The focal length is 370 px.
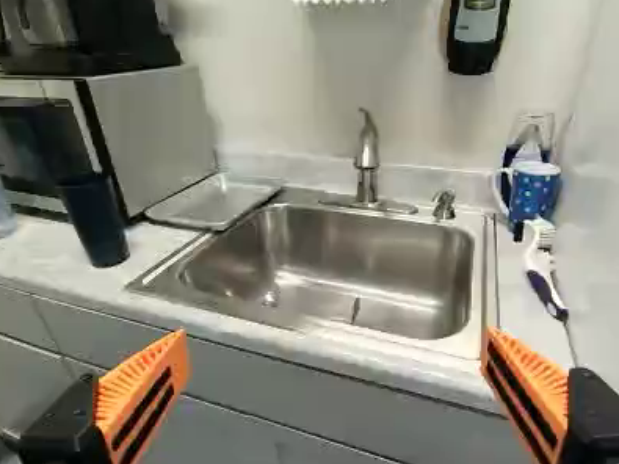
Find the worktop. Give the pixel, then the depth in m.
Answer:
(334,353), 0.509 m

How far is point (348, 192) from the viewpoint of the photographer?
1.06 metres

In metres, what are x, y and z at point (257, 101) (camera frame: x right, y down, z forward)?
(-0.143, -0.360, 1.076)

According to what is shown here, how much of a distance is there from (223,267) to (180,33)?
68.1 centimetres

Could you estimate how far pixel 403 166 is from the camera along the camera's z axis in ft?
3.18

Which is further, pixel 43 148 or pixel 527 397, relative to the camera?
pixel 43 148

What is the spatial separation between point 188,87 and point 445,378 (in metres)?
0.92

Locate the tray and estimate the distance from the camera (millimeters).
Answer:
(217, 201), 1012 millimeters

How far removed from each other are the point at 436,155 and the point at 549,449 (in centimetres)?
91.4

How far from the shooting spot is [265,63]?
102.3cm

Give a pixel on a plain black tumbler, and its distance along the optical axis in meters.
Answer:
[96, 220], 0.696 meters

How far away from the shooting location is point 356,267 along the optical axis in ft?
3.19

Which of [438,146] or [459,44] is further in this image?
[438,146]

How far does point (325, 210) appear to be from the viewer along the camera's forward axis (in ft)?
3.15

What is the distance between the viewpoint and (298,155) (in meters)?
1.08

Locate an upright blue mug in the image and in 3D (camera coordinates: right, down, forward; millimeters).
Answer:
[533, 192], at (449, -79, 727)

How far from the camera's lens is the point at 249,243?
0.94m

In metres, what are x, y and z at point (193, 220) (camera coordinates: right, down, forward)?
(-0.271, -0.024, 0.897)

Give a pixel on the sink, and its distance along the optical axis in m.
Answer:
[326,273], 1.006 m

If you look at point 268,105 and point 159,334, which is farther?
point 268,105

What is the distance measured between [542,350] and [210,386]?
1.751 feet

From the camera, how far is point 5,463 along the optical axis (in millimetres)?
1272
